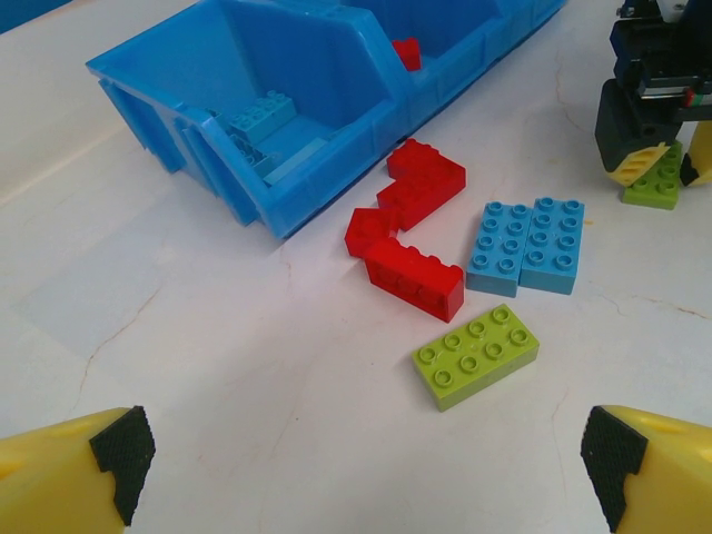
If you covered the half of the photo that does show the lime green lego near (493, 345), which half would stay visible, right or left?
Left.
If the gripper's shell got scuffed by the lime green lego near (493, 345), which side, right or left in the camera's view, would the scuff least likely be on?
Left.
